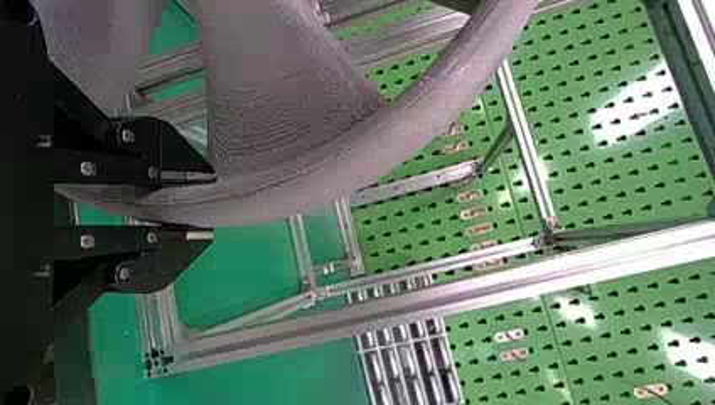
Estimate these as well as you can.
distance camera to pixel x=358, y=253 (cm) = 106.8
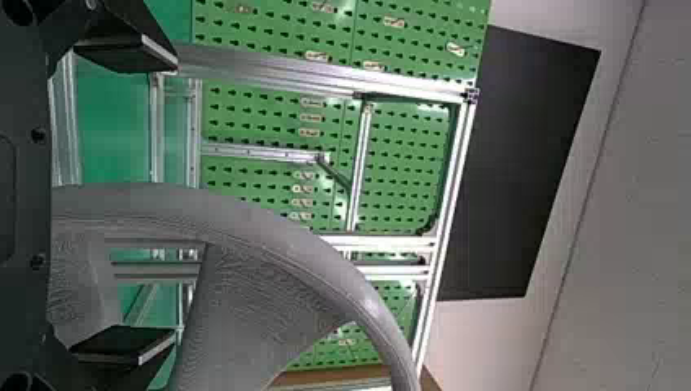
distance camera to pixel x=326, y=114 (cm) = 121.0
